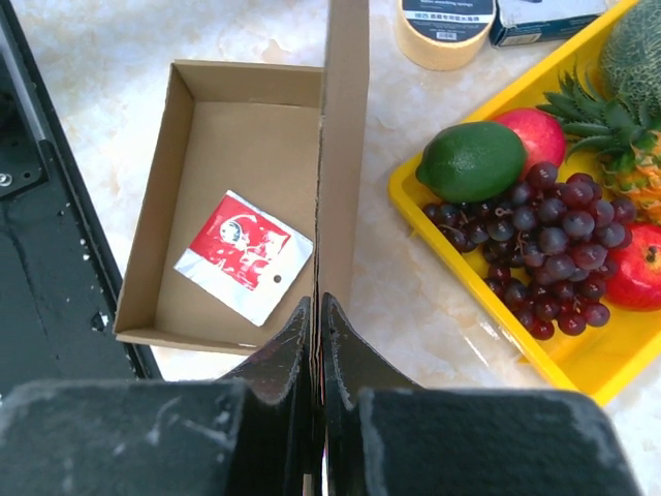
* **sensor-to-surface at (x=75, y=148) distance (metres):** 0.427
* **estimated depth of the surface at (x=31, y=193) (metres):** 0.412
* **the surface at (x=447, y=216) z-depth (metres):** 0.349
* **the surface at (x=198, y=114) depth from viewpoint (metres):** 0.433
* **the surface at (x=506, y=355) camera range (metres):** 0.375
